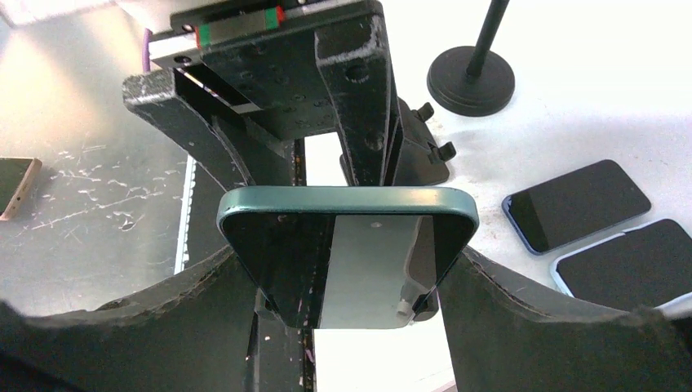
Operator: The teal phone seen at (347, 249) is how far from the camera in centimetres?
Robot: 10.3 centimeters
